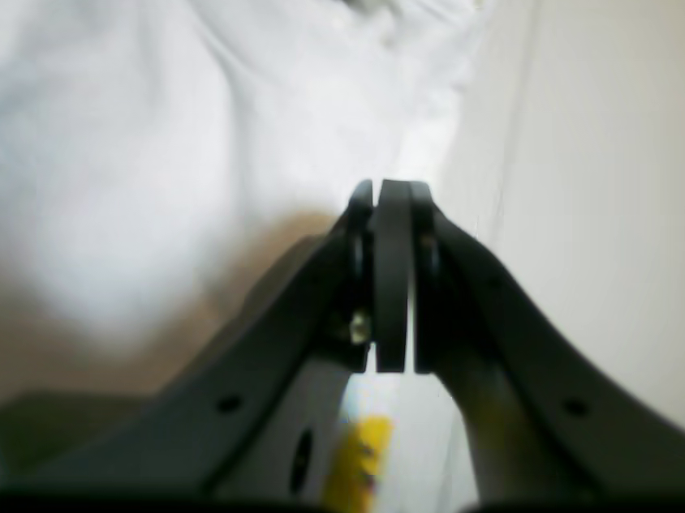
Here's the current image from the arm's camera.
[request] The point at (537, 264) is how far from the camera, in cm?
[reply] 21.9 cm
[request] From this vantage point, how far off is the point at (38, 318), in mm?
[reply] 157 mm
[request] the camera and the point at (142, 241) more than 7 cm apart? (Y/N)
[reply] Y
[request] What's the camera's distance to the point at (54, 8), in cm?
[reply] 16.5 cm
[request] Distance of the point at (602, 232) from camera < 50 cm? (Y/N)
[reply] Y
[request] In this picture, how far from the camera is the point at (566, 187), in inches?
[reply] 9.1 in
